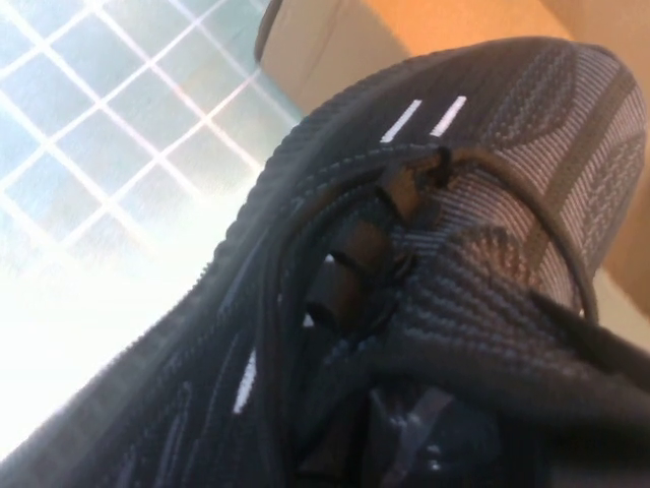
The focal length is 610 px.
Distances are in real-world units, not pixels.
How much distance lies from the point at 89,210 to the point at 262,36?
0.145 meters

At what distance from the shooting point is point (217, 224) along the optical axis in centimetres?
38.3

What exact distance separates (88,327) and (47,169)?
3.80 inches

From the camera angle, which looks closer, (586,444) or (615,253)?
(586,444)

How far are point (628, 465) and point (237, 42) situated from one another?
0.388 metres

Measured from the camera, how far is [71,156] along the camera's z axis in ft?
1.210

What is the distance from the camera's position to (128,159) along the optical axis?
1.237 feet

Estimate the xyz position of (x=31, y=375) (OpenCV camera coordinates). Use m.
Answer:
(-0.160, 0.065, 0.342)

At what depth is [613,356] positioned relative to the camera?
0.290 ft

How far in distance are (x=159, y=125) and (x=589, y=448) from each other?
13.99 inches

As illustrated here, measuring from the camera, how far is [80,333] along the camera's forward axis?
352 millimetres

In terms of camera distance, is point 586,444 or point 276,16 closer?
point 586,444

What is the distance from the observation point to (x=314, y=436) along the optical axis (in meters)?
0.104

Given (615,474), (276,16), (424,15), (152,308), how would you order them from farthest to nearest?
(424,15), (152,308), (276,16), (615,474)

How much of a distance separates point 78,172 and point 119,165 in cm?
2.3

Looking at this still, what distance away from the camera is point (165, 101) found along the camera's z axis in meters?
0.389

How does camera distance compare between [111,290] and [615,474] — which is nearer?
[615,474]

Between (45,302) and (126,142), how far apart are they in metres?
0.106

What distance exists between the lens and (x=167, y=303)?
1.205ft

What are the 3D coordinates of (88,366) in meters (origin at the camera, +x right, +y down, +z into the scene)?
(-0.132, 0.062, 0.350)

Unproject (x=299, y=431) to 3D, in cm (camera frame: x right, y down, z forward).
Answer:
(-0.4, 3.0, 10.5)

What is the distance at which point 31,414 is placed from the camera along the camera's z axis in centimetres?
33.9

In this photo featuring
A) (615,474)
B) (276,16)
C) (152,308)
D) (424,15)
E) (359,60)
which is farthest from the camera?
(424,15)
